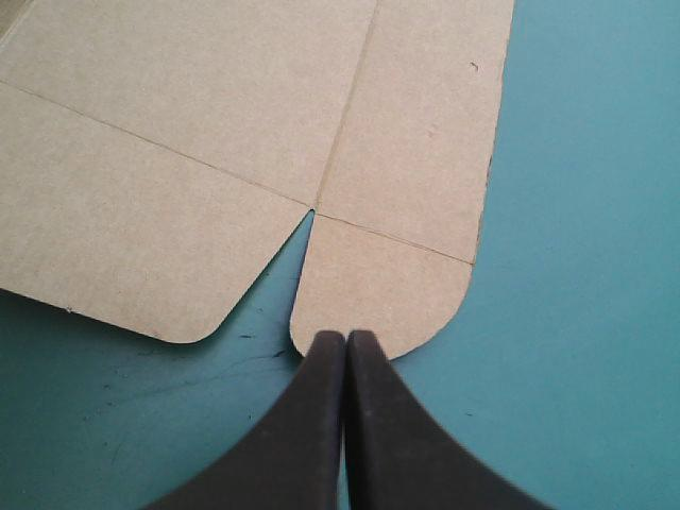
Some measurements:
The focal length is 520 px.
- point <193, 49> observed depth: 22.3 cm
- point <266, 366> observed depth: 18.5 cm
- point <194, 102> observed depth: 21.3 cm
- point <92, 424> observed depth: 16.7 cm
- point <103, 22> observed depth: 21.8 cm
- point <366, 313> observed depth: 19.9 cm
